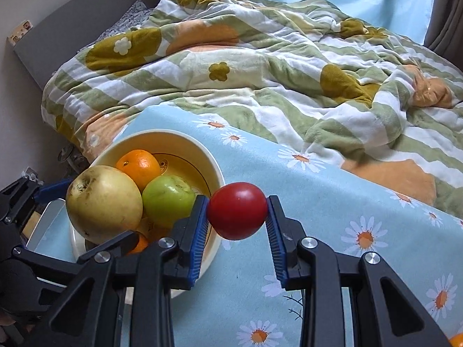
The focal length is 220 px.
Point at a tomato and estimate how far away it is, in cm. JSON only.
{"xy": [237, 208], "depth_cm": 10.1}
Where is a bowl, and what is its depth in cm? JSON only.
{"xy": [179, 155], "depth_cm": 25.0}
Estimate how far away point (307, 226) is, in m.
0.196
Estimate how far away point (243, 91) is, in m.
0.579
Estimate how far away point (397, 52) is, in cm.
59.6
